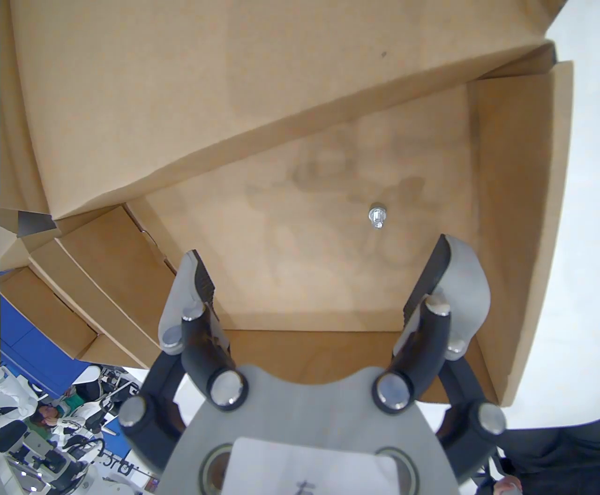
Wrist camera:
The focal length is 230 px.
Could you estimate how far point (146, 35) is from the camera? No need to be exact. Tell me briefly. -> It's roughly 0.09 m from the lens.
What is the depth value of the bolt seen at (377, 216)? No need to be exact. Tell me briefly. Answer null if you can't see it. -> The bolt seen at (377, 216) sits about 0.15 m away.
